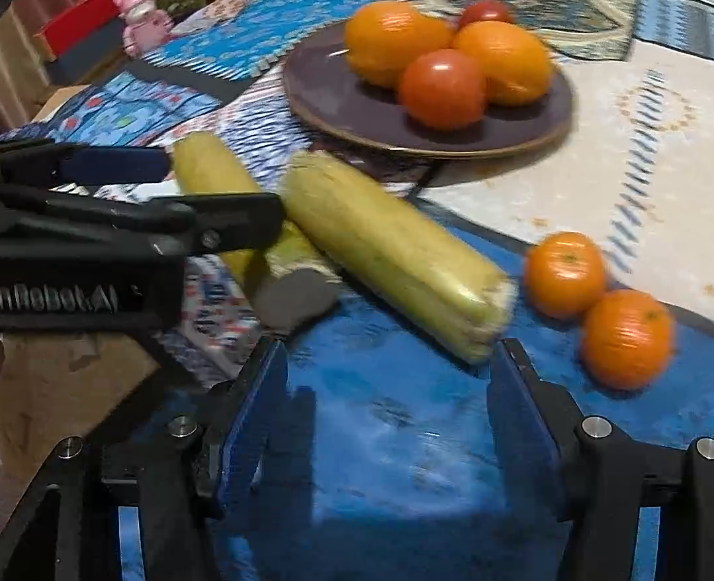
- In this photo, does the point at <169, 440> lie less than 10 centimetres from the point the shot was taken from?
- yes
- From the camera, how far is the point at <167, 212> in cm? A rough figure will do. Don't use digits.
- nine centimetres
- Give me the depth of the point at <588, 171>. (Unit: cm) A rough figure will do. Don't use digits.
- nineteen centimetres
